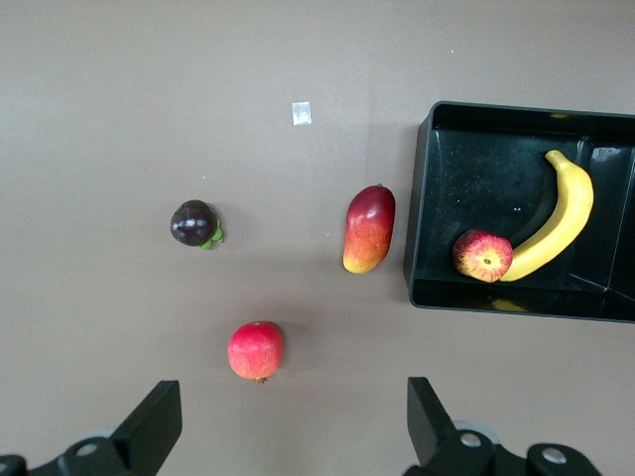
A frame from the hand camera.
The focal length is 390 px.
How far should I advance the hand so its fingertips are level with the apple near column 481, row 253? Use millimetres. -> 328 millimetres.
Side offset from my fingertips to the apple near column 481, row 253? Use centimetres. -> 21.5 centimetres to the right.
